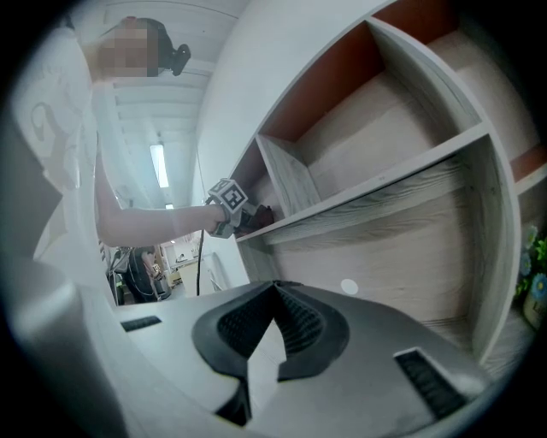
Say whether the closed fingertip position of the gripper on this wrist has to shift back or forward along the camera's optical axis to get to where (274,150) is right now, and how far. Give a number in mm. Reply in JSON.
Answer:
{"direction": "forward", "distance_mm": 177}

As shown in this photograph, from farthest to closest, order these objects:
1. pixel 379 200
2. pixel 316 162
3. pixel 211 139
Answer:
1. pixel 211 139
2. pixel 316 162
3. pixel 379 200

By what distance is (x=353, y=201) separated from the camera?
0.247 m

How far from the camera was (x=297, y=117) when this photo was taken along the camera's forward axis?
25.3 centimetres

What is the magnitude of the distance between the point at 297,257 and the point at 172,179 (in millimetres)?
3252

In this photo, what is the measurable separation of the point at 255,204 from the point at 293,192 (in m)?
0.321

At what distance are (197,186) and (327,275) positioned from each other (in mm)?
2112

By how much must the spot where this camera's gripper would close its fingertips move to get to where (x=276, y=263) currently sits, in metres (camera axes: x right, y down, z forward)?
(0.019, 0.142, 0.419)

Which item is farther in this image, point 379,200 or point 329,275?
point 329,275

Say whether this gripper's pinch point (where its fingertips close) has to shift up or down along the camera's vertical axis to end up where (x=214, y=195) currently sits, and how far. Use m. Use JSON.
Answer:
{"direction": "up", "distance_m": 0.108}

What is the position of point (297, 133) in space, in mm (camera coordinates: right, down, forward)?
(63, -223, 310)

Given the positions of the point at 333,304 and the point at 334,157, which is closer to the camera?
the point at 333,304

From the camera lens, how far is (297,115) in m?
0.244

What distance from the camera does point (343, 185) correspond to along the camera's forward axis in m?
0.274

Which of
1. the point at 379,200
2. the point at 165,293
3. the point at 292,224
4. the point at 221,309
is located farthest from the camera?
the point at 165,293

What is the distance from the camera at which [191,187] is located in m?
2.436

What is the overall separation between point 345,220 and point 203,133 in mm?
1643

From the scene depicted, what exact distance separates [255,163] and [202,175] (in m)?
1.389

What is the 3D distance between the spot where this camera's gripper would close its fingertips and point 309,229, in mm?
276

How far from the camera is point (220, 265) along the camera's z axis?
1553 mm

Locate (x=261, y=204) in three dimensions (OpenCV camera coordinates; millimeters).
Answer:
(-53, -54, 540)

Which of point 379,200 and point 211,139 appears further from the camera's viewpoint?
point 211,139

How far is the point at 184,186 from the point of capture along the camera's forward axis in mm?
2853

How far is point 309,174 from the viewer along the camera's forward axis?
0.335 metres

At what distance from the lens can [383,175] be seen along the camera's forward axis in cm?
11.5

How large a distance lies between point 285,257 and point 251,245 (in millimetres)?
142

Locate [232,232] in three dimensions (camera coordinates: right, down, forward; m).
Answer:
(-0.119, 0.045, 0.365)
